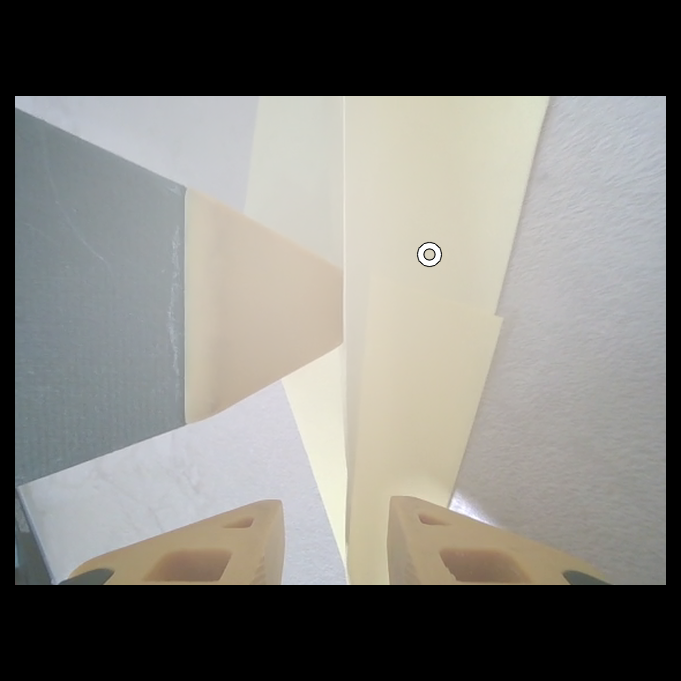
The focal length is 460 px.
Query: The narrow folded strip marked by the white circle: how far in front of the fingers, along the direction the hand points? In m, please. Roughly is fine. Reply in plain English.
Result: The approach-axis offset between the TCP and the narrow folded strip marked by the white circle is 0.04 m.
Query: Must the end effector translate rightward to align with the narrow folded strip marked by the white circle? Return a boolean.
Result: true
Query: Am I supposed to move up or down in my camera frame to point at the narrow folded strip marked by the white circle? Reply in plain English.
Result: In the gripper's camera frame, the direction toward the narrow folded strip marked by the white circle is up.
